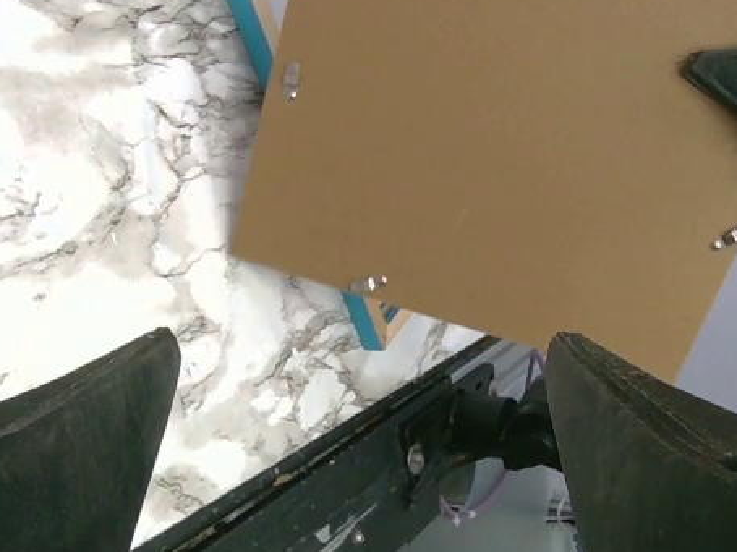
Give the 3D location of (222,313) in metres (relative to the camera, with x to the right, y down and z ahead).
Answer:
(-0.093, 0.024, 0.412)

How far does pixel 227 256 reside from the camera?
0.416 m

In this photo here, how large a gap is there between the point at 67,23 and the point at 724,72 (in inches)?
13.87

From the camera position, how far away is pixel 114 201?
1.142 feet

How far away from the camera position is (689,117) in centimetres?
35.5

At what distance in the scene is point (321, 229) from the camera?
1.300ft

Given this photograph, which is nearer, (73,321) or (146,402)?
(146,402)

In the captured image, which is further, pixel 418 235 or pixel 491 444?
pixel 491 444

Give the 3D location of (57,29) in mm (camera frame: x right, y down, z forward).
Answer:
(-157, -124, 321)

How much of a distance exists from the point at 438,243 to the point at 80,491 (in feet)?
1.000

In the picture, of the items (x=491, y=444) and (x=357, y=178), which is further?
(x=491, y=444)

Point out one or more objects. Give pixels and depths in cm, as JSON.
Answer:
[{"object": "board", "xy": [549, 115], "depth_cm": 36.2}]

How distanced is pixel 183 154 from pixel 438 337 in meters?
0.347

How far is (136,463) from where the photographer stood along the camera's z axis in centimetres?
12.7

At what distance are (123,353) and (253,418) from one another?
31.9 cm

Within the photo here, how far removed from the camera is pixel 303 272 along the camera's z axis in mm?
407

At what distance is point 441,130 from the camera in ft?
1.214

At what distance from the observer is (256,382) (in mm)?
436
